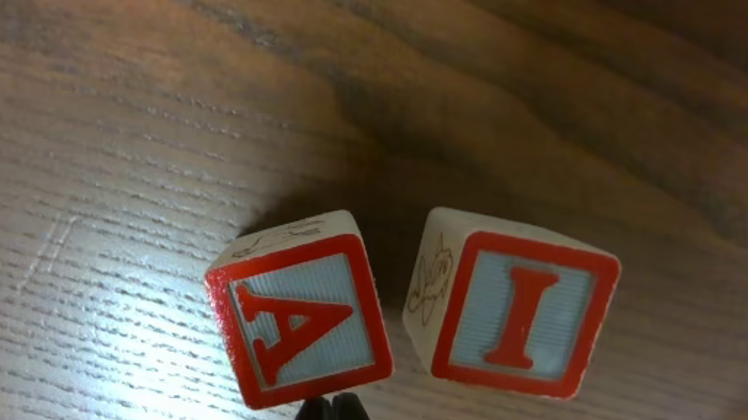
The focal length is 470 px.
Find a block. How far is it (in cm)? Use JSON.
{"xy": [511, 285], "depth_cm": 8.4}
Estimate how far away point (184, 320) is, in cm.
11.8
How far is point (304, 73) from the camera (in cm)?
10.4
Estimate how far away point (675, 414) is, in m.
0.125
